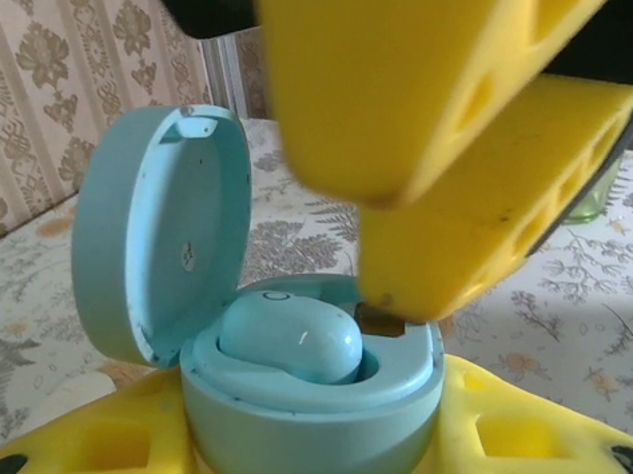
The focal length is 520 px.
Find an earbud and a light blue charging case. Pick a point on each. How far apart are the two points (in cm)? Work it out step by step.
Earbud: pixel (301, 335), depth ~ 7.0 cm
Light blue charging case: pixel (162, 222), depth ~ 9.0 cm
Difference across the image ~ 2.8 cm
Depth difference = 9.0 - 7.0 = 2.0 cm
Distance = sqrt(difference across the image**2 + depth difference**2) = sqrt(2.8**2 + 2.0**2) = 3.4 cm
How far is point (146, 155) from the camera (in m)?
0.066
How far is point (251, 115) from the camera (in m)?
0.873
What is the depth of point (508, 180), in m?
0.089
